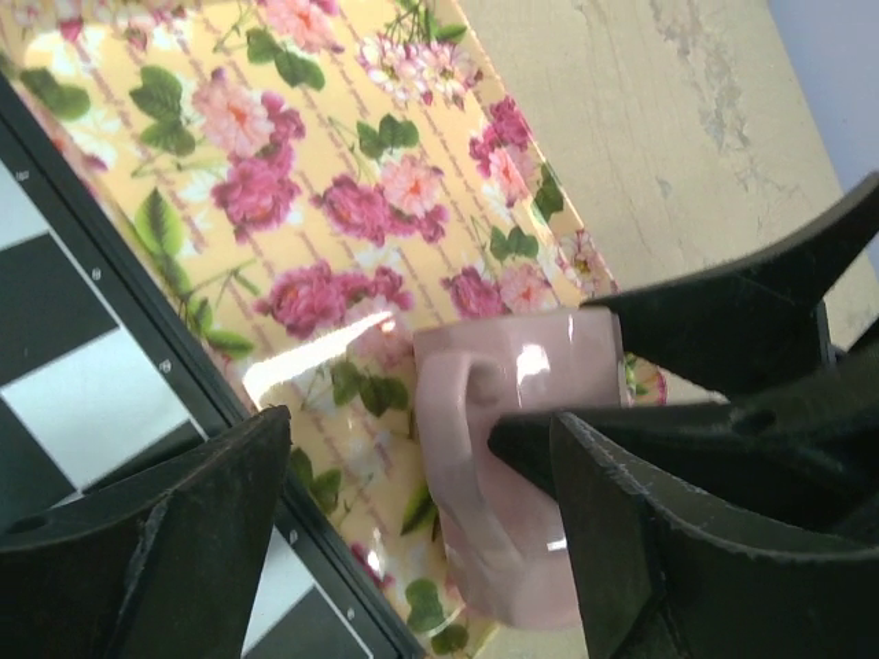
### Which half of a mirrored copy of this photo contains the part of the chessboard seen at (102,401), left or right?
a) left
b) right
b)

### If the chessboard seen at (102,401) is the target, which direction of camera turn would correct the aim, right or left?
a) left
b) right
a)

